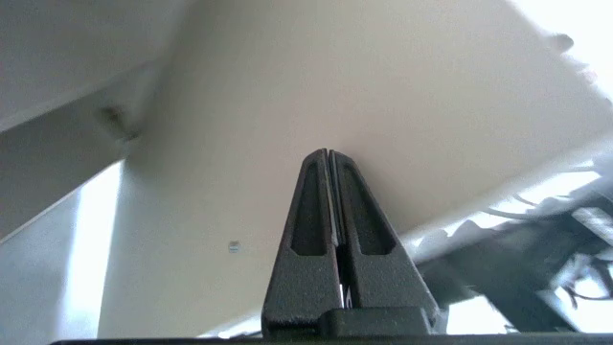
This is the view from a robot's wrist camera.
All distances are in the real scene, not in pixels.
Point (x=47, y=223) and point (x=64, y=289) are 5 inches apart.
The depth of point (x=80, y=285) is 23 inches.
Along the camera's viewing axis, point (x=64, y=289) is 22 inches out.
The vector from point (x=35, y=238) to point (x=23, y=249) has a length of 1 inch.
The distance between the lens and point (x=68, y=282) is 23 inches.
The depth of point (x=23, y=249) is 22 inches.
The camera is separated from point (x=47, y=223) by 23 inches.
